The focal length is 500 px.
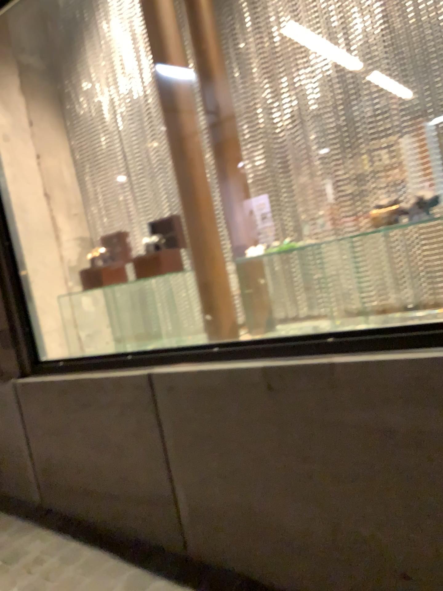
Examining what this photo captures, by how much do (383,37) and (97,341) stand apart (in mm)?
1894

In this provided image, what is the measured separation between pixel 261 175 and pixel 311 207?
269 millimetres

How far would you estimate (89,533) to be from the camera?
195cm

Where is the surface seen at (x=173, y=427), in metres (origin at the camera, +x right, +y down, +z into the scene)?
(-0.16, 0.48, 1.73)

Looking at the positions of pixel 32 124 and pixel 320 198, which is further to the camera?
pixel 32 124

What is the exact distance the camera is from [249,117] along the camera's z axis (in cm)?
205

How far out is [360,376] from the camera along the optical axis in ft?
4.33

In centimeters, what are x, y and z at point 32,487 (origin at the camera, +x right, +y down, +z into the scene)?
(-85, 90, 225)

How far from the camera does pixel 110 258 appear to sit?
2.33 metres

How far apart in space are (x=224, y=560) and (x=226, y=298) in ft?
2.94

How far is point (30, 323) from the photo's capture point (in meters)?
2.22

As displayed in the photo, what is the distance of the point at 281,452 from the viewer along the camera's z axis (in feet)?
4.92

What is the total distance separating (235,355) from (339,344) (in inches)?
13.2

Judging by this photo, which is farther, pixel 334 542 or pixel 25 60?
pixel 25 60

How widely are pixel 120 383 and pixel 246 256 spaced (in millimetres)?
670

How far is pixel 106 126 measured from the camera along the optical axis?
2496mm

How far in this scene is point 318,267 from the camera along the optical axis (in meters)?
2.00

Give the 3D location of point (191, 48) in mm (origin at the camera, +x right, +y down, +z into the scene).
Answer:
(-105, -871, 1803)

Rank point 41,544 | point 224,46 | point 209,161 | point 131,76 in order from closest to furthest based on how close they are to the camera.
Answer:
point 209,161 → point 41,544 → point 224,46 → point 131,76

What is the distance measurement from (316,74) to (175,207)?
84 cm

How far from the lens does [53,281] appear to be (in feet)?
7.77

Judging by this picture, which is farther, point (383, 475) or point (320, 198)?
point (320, 198)

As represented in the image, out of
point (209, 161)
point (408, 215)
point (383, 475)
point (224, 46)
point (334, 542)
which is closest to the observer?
point (383, 475)
